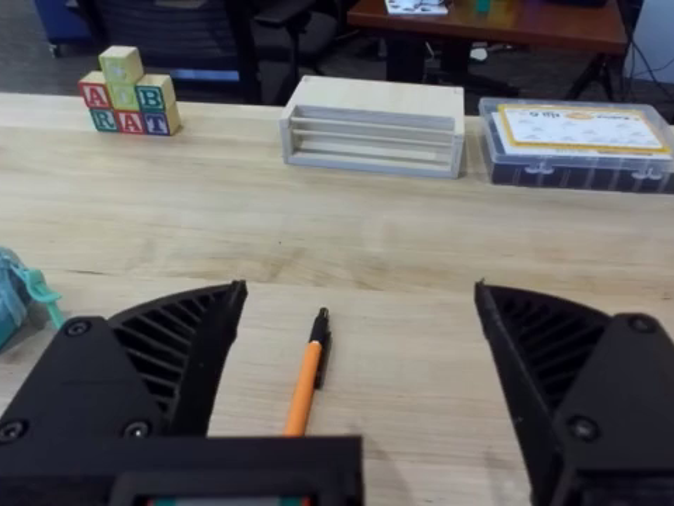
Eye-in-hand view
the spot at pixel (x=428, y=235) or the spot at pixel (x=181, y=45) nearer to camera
spot at pixel (x=428, y=235)

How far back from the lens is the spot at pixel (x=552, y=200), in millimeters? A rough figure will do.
492

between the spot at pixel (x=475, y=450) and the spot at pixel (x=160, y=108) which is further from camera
spot at pixel (x=160, y=108)

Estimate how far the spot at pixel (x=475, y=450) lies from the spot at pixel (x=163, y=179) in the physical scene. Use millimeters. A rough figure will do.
386

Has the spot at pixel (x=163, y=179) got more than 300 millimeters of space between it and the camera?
yes

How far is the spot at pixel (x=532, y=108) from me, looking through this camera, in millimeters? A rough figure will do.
554

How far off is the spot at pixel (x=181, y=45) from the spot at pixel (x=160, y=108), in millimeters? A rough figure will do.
953

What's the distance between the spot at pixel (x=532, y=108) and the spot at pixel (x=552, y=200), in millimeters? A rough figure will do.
124

